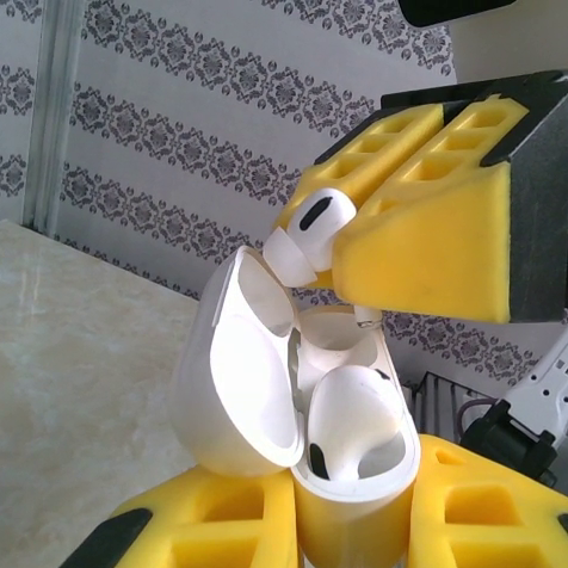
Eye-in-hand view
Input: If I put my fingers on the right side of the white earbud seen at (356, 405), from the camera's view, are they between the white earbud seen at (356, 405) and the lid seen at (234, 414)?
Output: no
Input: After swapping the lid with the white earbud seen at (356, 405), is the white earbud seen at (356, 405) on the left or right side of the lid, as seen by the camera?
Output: left
